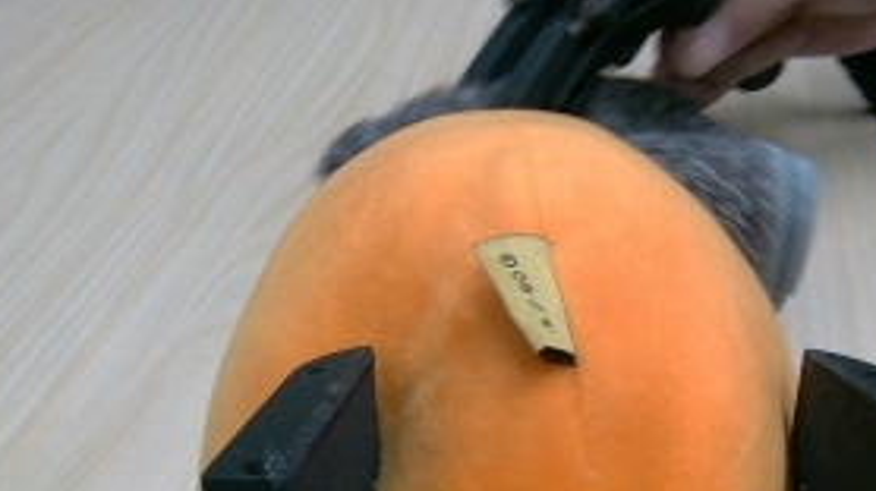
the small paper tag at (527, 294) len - 20 millimeters.
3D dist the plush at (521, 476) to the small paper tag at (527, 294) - 24 millimeters.
